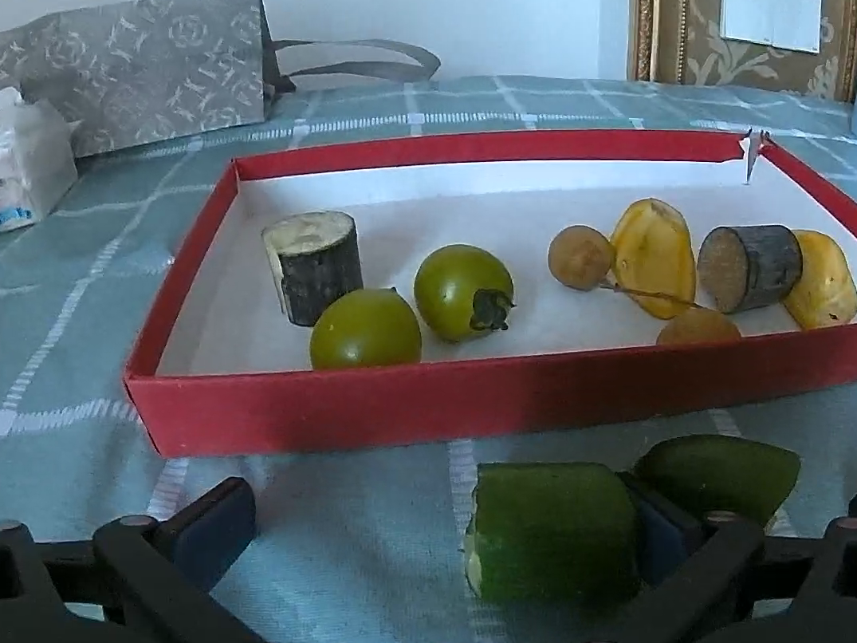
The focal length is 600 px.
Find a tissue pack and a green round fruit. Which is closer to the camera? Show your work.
Tissue pack: at (6, 169), depth ~ 31.5 cm
Green round fruit: at (365, 327), depth ~ 17.5 cm
Compare the depths: 17.5 < 31.5
Closer to the camera: green round fruit
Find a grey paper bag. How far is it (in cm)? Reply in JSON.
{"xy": [184, 65], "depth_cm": 42.7}
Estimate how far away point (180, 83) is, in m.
0.432
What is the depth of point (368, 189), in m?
0.316
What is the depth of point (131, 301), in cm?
25.3
